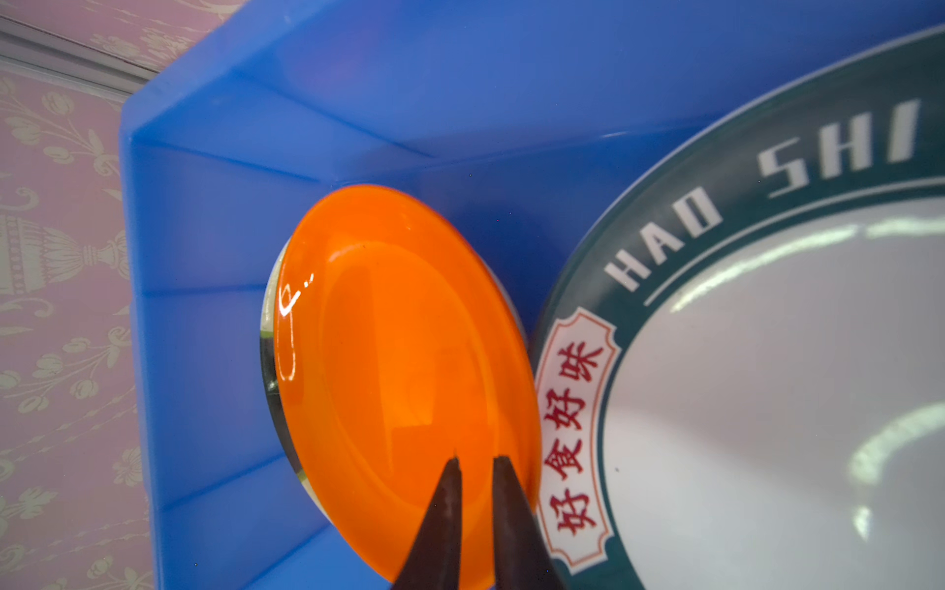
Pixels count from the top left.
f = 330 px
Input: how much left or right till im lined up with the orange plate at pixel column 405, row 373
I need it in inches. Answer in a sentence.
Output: That's 1.1 inches to the left.
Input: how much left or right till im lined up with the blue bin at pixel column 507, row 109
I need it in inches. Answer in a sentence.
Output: That's 0.5 inches to the right.
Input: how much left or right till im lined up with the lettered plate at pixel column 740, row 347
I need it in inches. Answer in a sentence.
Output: That's 3.1 inches to the right.
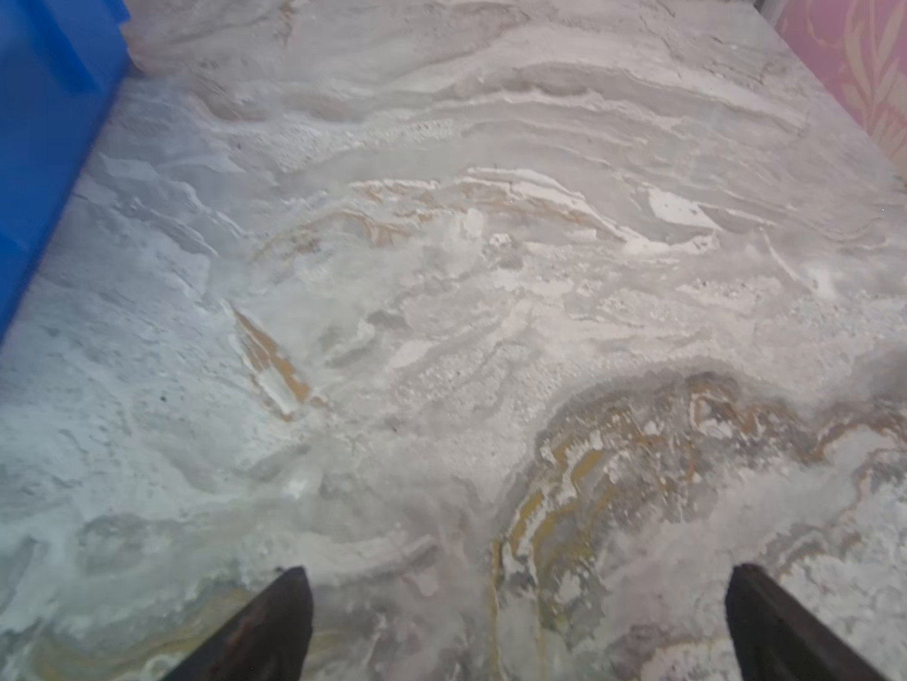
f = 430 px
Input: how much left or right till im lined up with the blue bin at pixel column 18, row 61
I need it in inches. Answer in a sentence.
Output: That's 7.4 inches to the left.
